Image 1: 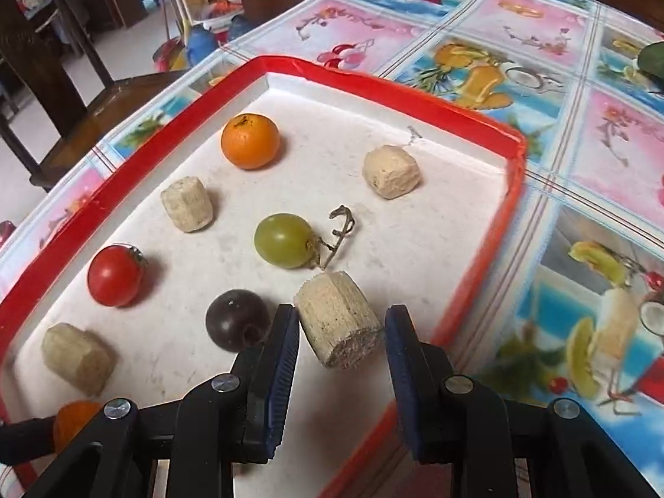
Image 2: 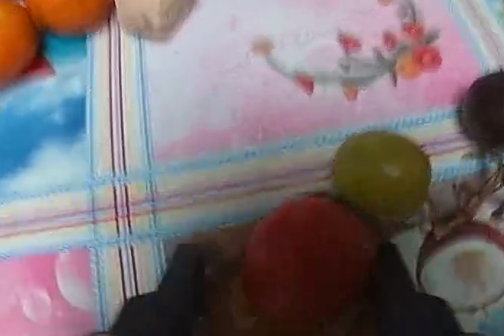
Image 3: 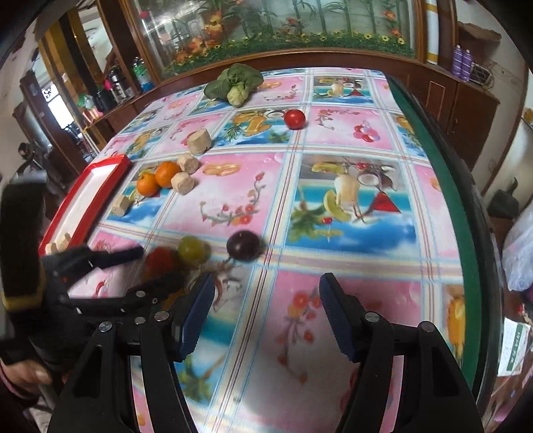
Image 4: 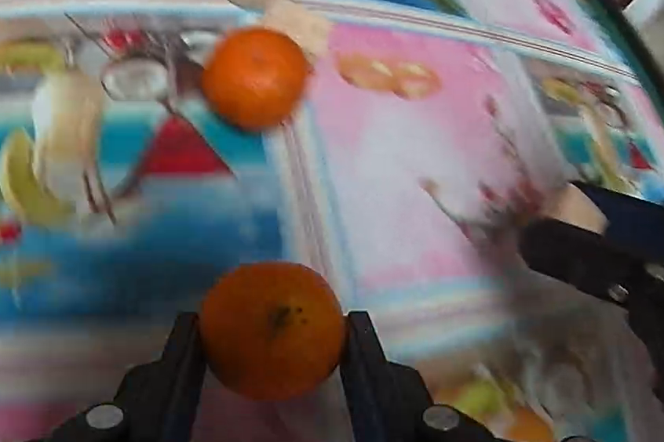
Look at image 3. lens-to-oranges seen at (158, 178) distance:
235 mm.
